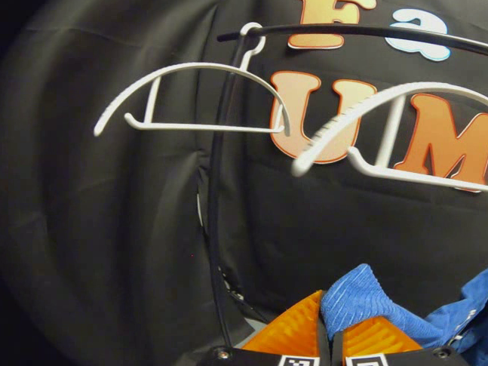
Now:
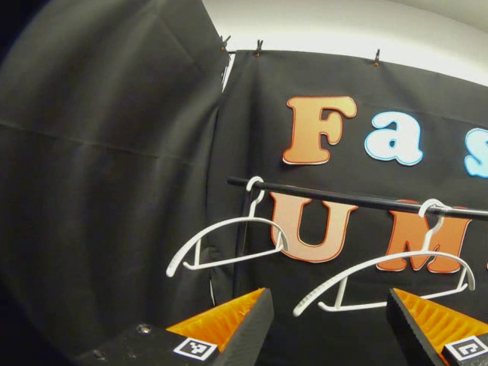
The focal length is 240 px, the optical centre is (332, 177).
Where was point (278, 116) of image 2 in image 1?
[285, 9]
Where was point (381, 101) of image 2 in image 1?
[403, 0]
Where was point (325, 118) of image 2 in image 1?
[339, 7]
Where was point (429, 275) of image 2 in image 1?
[450, 193]
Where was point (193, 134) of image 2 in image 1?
[186, 29]
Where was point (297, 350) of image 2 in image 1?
[294, 281]
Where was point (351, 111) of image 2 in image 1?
[369, 3]
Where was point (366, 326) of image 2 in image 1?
[373, 252]
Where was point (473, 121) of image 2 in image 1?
out of view
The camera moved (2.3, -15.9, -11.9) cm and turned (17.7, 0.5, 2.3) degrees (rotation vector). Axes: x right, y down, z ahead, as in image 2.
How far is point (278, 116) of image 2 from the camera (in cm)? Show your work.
Same point in image 1: (285, 9)
Lens distortion: too large to triangulate
Depth ≈ 90.9 cm
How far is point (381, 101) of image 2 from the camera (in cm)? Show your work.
Same point in image 1: (403, 0)
Lens distortion: too large to triangulate
Depth ≈ 90.6 cm
